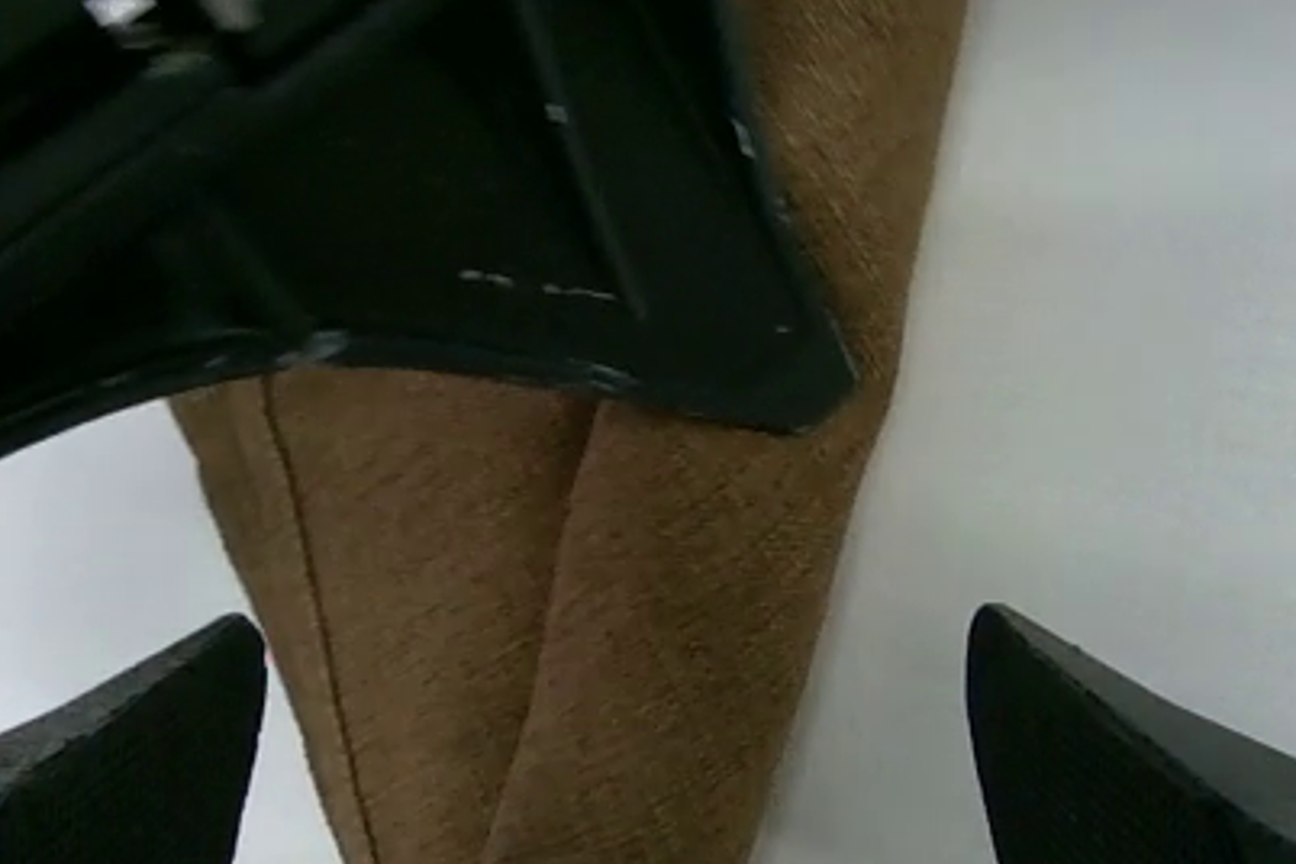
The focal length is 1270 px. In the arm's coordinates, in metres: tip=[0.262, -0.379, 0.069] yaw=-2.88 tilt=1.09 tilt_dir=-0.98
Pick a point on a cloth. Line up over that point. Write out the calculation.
Cloth: at (559, 756)
Where the gripper would land: (721, 635)
Offset right in the image ≈ -0.026 m
Offset up in the image ≈ -0.018 m
Image right, in the arm's axes = (cos(yaw), sin(yaw)) = (cos(-2.88), sin(-2.88)) = (-0.966, -0.259)
Image up, in the arm's axes = (-sin(yaw), cos(yaw)) = (0.259, -0.966)
Move = offset right × image right + offset up × image up = -0.026 × (-0.966, -0.259) + (-0.018) × (0.259, -0.966) = (0.020, 0.024) m
Goal = tip + move = (0.262, -0.379) + (0.020, 0.024) = (0.282, -0.355) m
Distance to move = √(0.020² + 0.024²) = 0.031 m
Lined up before the move (within 0.02 m)? 0.031 ≥ 0.02, so no
